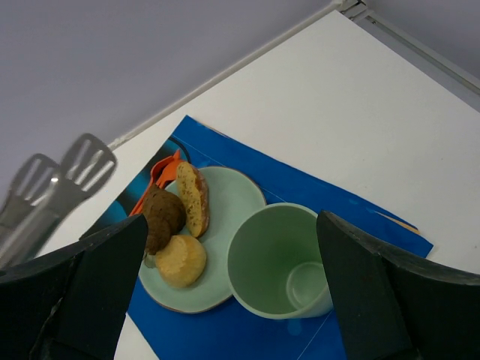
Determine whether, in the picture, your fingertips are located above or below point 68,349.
above

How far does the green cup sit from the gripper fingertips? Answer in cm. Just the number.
18.5

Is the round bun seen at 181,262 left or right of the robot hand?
left

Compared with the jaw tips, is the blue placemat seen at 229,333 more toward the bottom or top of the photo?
bottom

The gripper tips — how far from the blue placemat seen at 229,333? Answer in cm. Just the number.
23.5

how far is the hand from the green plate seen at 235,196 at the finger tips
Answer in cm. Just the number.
25.4

